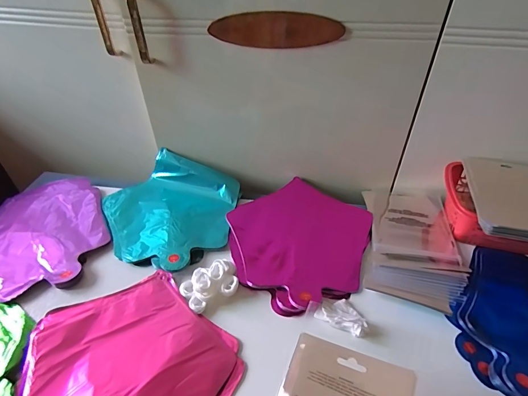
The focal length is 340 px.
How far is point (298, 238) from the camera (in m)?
0.532
